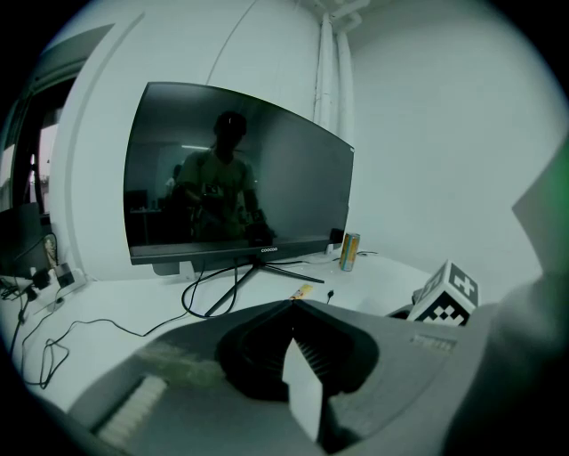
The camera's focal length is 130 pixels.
Quick one: depth of the spot at pixel column 349, row 261?
=> 0.457 meters, roughly.
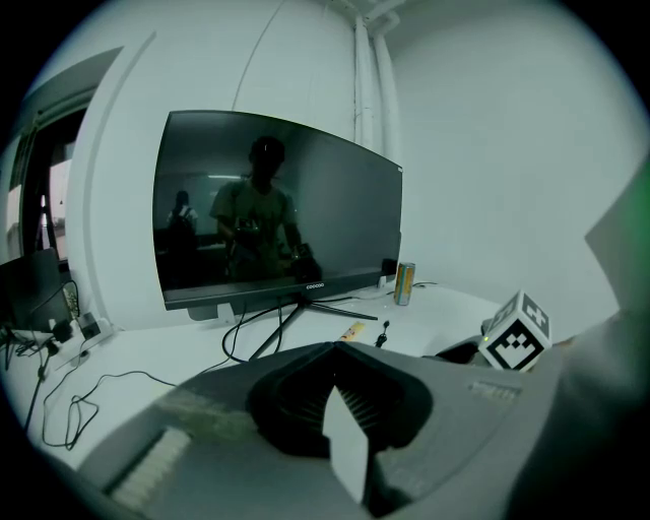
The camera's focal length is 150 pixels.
Quick one: depth of the spot at pixel column 288, row 306?
=> 0.417 meters, roughly.
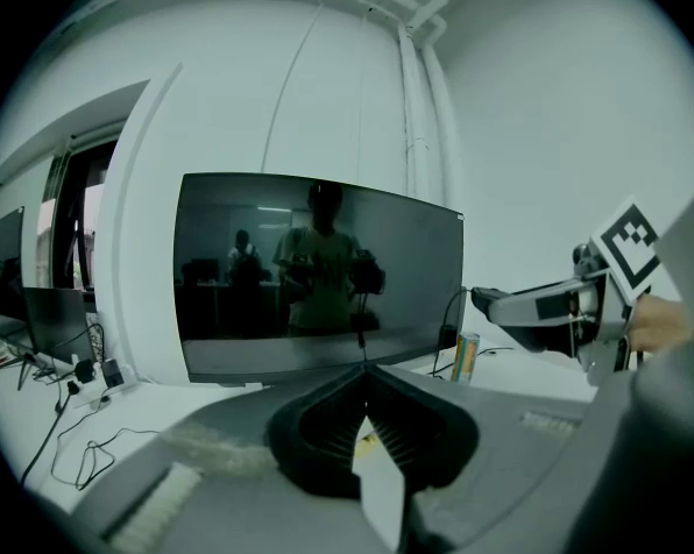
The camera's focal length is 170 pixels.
Quick one: depth of the spot at pixel column 314, row 213?
=> 0.283 meters, roughly.
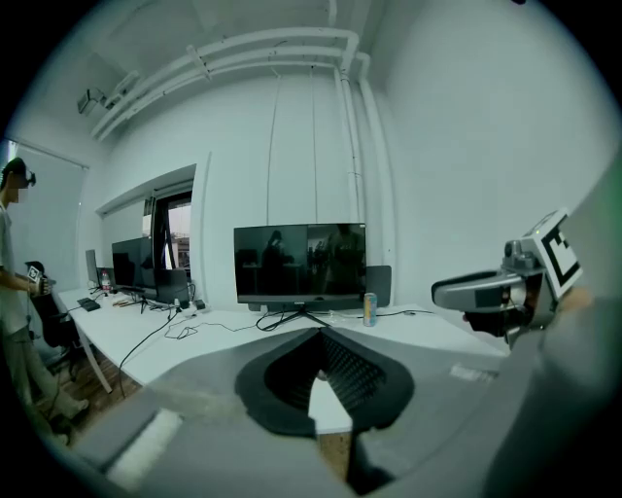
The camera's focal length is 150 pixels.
Quick one: depth of the spot at pixel column 263, row 311?
=> 0.738 meters, roughly.
